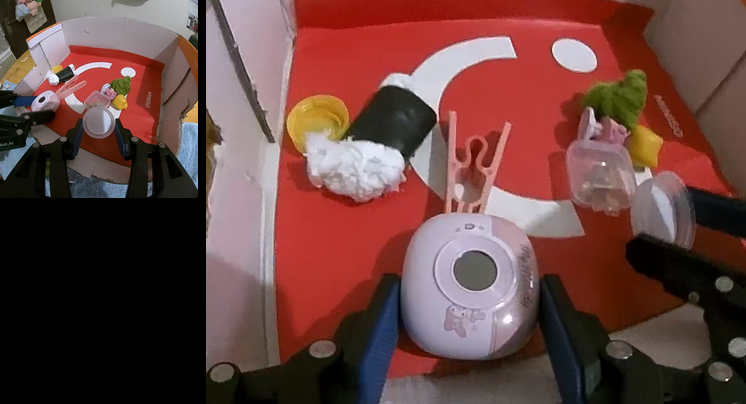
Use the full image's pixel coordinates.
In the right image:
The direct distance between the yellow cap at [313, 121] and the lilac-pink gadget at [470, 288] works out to 109 mm.
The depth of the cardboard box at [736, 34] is 163 mm.
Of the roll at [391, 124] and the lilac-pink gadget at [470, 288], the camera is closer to the lilac-pink gadget.
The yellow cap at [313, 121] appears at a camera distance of 154 mm.
